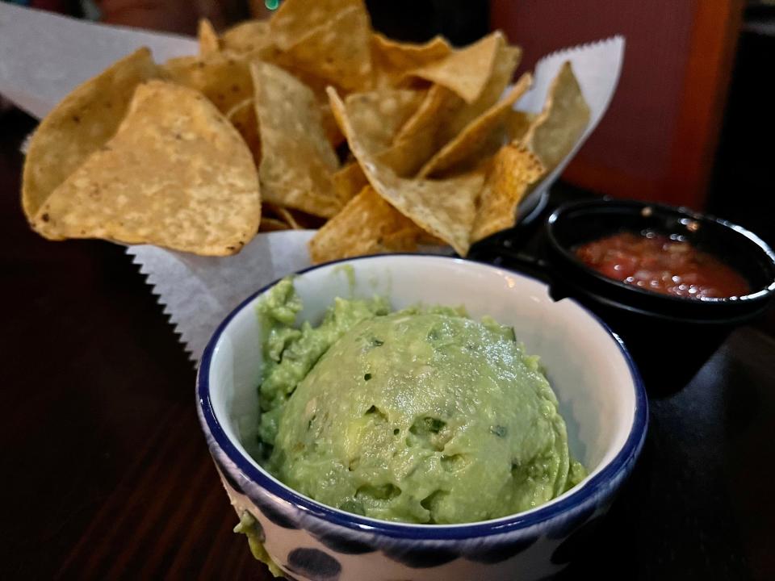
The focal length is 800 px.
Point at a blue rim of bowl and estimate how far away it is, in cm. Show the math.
Pixel: (412, 528)
Opposite edges: (206, 421), (629, 463)
Size in pixels = sqrt((629 - 206)**2 + (463 - 421)**2) = 425 px
Real size ~ 8.7 cm
Distance from the camera = focal length * real size / size in pixels = 800 * 8.7 / 425 = 16.4 cm
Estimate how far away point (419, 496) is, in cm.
17.4
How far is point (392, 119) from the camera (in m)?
0.317
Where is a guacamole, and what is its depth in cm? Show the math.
Pixel: (407, 412)
Opposite edges: (264, 371), (584, 470)
Size in pixels = sqrt((584 - 264)**2 + (470 - 371)**2) = 335 px
Real size ~ 7.9 cm
Distance from the camera = focal length * real size / size in pixels = 800 * 7.9 / 335 = 18.9 cm
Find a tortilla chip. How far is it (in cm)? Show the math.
Pixel: (161, 181)
Opposite edges: (37, 213), (252, 160)
Size in pixels = sqrt((252 - 37)**2 + (213 - 160)**2) = 221 px
Real size ~ 7.3 cm
Distance from the camera = focal length * real size / size in pixels = 800 * 7.3 / 221 = 26.4 cm
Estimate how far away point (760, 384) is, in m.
0.258
